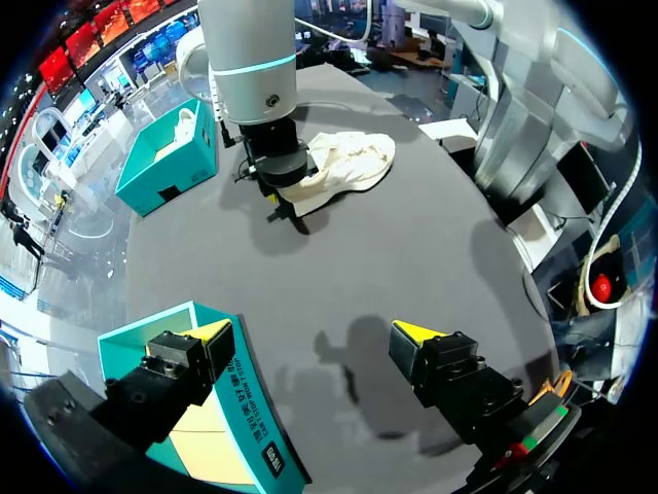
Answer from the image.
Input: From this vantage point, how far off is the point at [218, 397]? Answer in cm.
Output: around 19.3 centimetres
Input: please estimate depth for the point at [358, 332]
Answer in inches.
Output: around 13.5 inches
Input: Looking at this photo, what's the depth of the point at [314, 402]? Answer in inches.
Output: around 11.7 inches
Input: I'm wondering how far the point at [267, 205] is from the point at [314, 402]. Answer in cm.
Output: around 40.8 centimetres
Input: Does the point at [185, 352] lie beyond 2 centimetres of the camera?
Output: yes
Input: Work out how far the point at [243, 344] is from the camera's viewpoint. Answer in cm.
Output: around 33.6 centimetres
